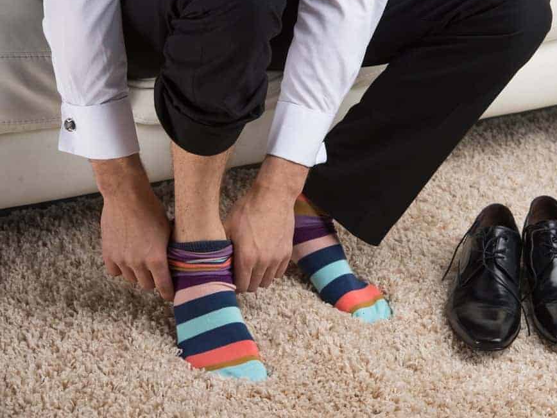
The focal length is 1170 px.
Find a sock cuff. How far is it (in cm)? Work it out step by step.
Location: (200, 262)
Edge pixels: (169, 266), (231, 260)
Size in pixels = √((231 - 169)² + (266 - 260)²) = 62 px
Real size ≈ 8.4 cm
Distance from the camera = focal length × real size / size in pixels = 1170 × 8.4 / 62 = 158.5 cm
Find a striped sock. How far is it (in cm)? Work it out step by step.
Location: (211, 311)
Edge pixels: (188, 243), (233, 377)
Size in pixels = √((233 - 188)² + (377 - 243)²) = 141 px
Real size ≈ 19.1 cm
Distance from the camera = focal length × real size / size in pixels = 1170 × 19.1 / 141 = 158.5 cm
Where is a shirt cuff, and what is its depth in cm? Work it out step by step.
Location: (99, 130)
Edge pixels: (60, 130), (135, 130)
Size in pixels = 135 - 60 = 75 px
Real size ≈ 9.7 cm
Distance from the camera = focal length × real size / size in pixels = 1170 × 9.7 / 75 = 151.3 cm
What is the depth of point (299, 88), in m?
1.56
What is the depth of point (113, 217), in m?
1.53
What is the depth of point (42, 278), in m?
1.75
